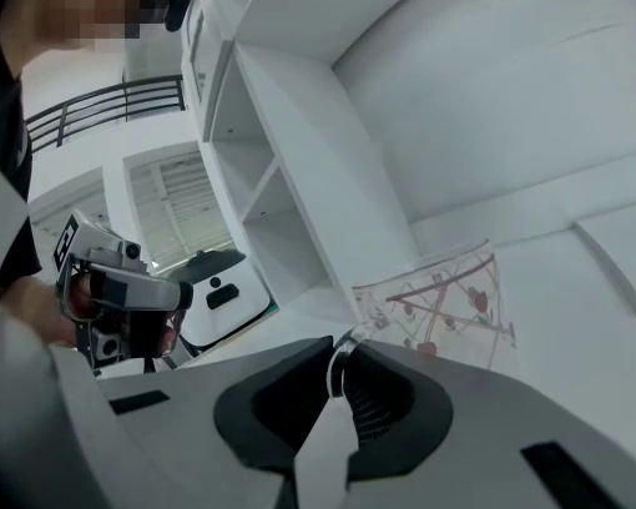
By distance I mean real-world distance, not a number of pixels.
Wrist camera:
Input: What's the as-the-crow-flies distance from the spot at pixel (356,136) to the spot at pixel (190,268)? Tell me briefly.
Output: It's about 0.903 m.
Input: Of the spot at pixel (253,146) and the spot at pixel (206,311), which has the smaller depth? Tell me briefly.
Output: That would be the spot at pixel (253,146).
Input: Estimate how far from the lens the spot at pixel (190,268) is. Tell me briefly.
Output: Maybe 0.831 m.
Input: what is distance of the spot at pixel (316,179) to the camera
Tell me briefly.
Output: 0.249 m, roughly.
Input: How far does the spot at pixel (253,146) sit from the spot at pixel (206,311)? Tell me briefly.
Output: Roughly 0.748 m in a straight line.
